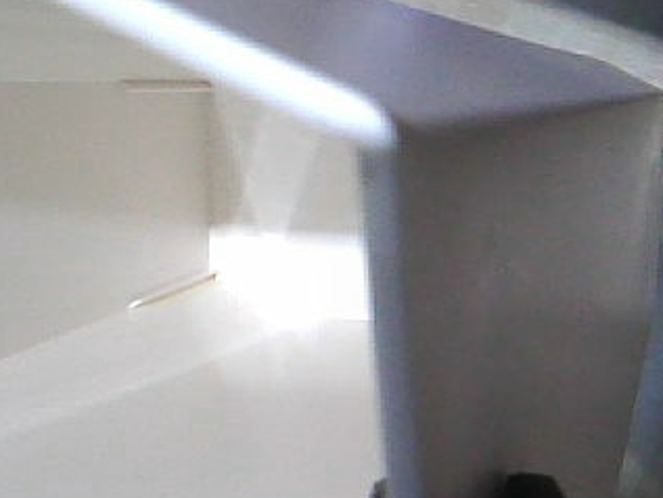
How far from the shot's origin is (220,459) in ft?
1.439

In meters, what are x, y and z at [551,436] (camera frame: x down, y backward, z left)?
(0.031, -0.168, -0.036)

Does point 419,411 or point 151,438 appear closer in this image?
point 419,411

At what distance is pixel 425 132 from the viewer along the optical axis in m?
0.095

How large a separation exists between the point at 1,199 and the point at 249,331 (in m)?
0.180

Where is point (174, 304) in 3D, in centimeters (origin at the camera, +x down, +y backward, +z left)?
(3.1, -58.2, 8.4)

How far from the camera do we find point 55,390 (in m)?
0.469

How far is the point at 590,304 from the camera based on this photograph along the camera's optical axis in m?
0.208

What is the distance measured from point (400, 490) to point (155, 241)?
459 millimetres

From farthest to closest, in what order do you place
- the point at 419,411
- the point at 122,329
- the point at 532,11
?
the point at 532,11
the point at 122,329
the point at 419,411

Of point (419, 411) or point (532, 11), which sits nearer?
point (419, 411)

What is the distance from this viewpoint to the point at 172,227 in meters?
0.557

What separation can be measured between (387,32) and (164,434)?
322 millimetres

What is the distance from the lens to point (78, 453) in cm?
42.5

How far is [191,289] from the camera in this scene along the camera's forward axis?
0.587 metres

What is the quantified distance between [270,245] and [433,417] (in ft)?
1.803

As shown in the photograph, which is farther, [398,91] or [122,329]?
[122,329]

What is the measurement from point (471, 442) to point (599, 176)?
9.3 centimetres

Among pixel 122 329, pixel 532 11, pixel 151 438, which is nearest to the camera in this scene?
pixel 151 438

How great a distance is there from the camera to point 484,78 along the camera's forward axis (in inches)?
5.90

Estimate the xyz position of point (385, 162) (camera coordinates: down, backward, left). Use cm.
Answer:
(-0.7, -8.7, -0.5)

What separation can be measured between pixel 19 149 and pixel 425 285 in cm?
38.5

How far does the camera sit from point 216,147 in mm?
645
